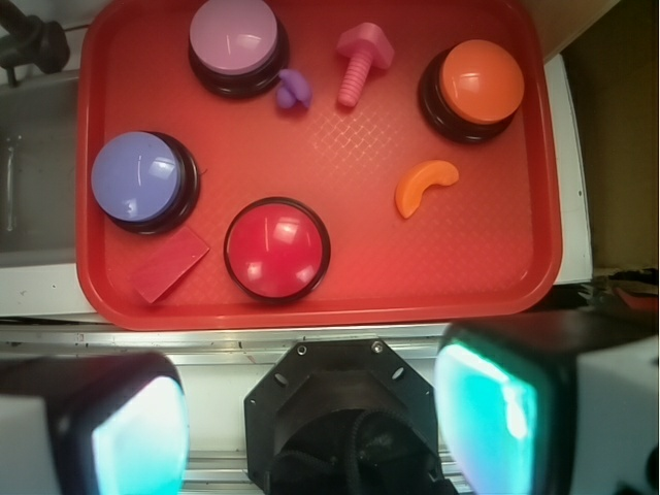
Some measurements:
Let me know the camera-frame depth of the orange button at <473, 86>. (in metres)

about 0.266 m

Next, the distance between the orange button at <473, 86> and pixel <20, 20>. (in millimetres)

about 384 mm

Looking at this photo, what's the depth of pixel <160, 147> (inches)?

about 10.4 in

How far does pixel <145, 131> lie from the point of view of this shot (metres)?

about 0.291 m

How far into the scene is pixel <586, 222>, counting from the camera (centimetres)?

about 30.0 cm

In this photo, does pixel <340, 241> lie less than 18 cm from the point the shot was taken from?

no

